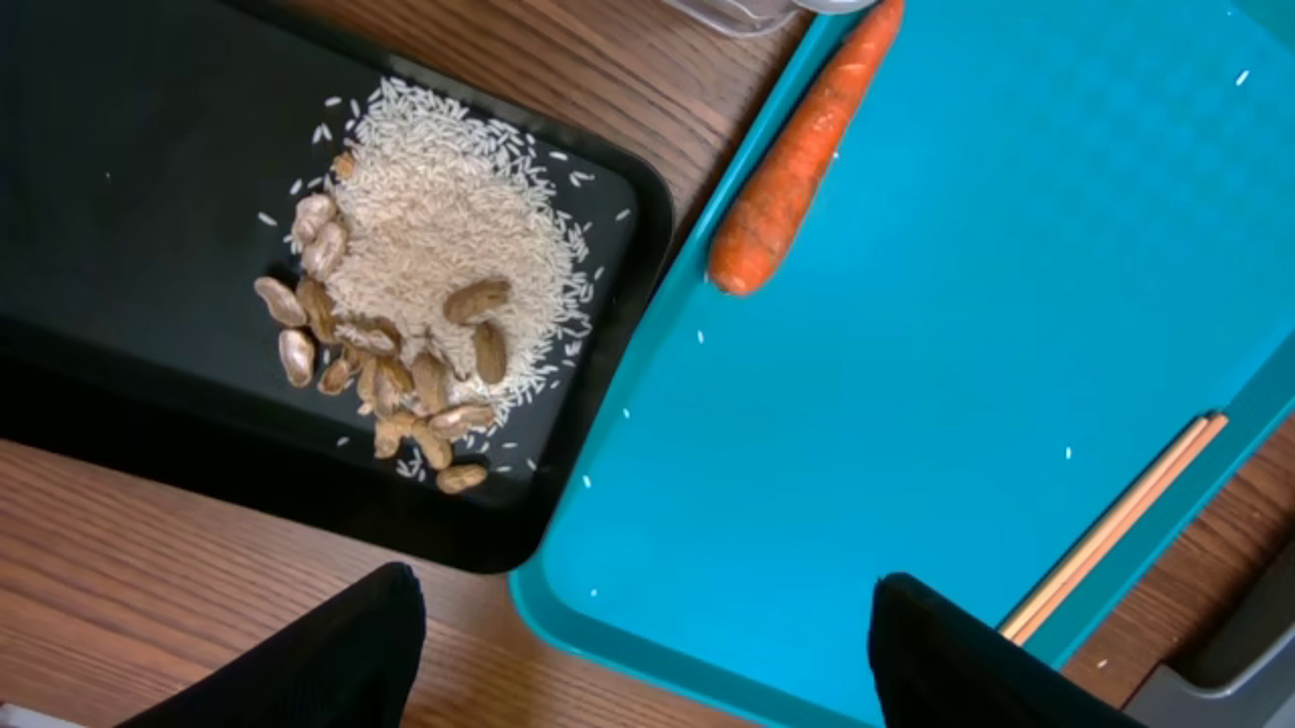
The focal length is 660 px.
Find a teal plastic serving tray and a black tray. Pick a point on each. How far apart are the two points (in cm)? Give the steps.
Teal plastic serving tray: at (901, 415), depth ≈ 31.6 cm
Black tray: at (164, 92), depth ≈ 24.4 cm
Difference in the image plane ≈ 32.9 cm
Depth difference = 31.6 - 24.4 = 7.2 cm
Total distance = √(difference in the image plane² + depth difference²) = √(32.9² + 7.2²) = 33.7 cm
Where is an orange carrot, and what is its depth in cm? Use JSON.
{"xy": [765, 213], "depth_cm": 25.6}
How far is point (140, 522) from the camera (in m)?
0.303
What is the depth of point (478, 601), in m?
0.334
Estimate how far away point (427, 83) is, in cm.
25.0
